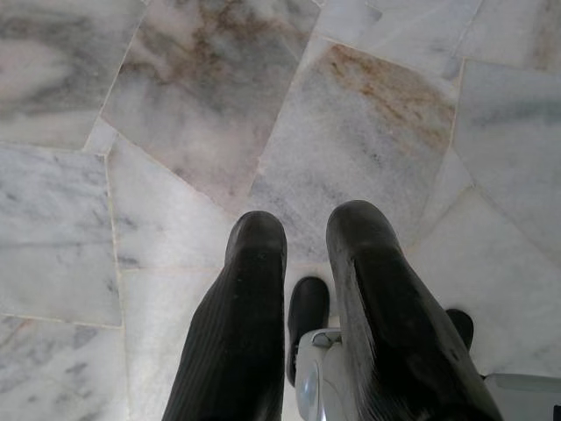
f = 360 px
What's the camera depth reading for the spot at (63, 204) in meters? Tell me briefly. Answer: Along the camera's viewing axis, the spot at (63, 204) is 0.646 m out.
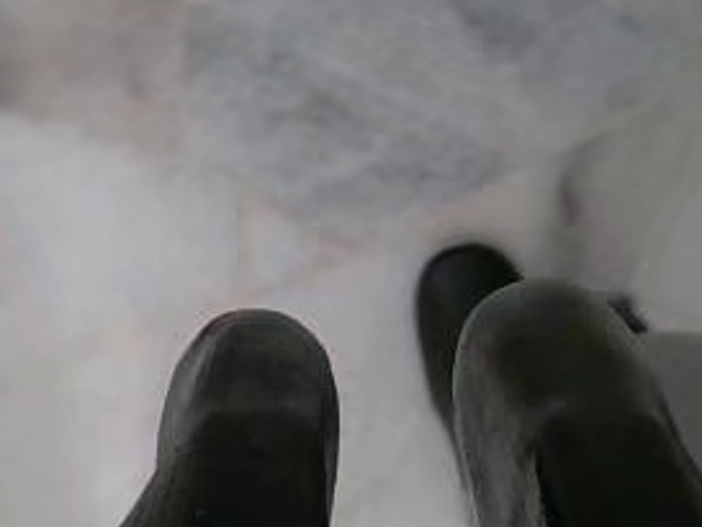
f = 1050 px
What's the camera depth reading for the spot at (335, 158) in meters? Tell me briefly. Answer: Along the camera's viewing axis, the spot at (335, 158) is 0.610 m out.
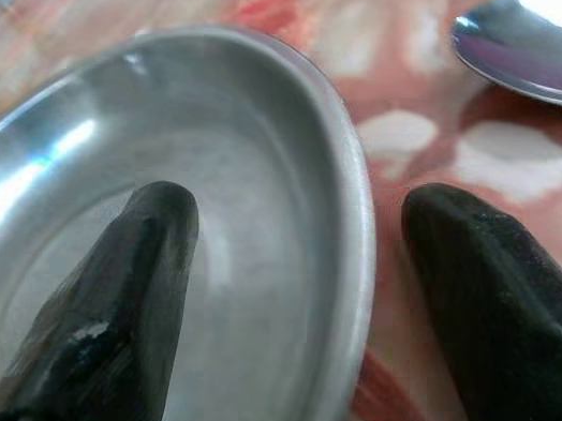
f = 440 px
What's the camera depth reading for the spot at (304, 193) in meters? Tell me briefly. Answer: Along the camera's viewing axis, the spot at (304, 193) is 0.117 m out.
